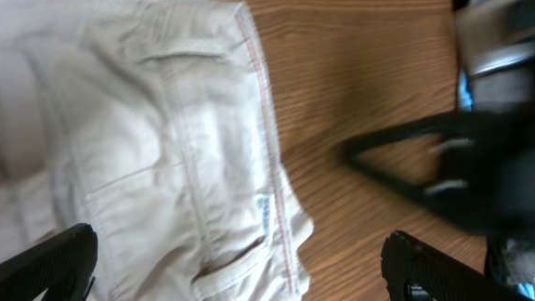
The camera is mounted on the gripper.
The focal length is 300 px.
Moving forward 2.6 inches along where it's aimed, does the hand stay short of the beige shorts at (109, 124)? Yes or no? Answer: Yes.
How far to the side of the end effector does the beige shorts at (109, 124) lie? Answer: 3.2 inches left.
